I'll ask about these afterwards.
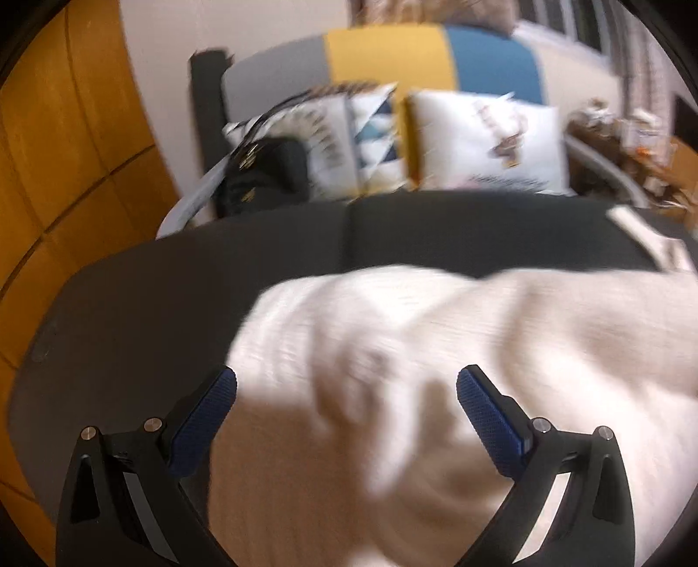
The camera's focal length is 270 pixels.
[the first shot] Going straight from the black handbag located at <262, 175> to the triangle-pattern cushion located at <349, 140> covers 24.6 cm.
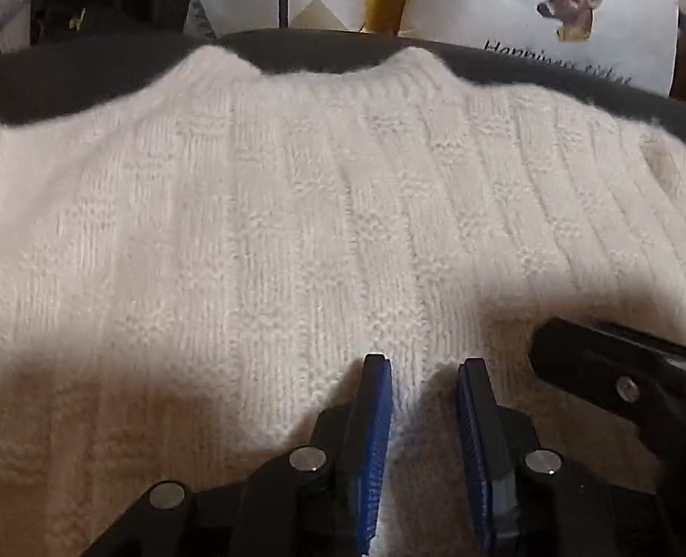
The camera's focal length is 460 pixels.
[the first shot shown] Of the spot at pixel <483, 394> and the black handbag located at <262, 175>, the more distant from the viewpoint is the black handbag located at <262, 175>.
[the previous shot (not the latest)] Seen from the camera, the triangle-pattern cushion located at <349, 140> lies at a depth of 63.3 cm.
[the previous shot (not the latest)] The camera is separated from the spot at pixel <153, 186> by 97.6 cm.
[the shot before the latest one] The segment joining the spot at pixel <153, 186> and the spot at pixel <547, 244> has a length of 142.9 cm.
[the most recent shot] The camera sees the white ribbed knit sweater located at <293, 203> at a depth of 15.4 cm.
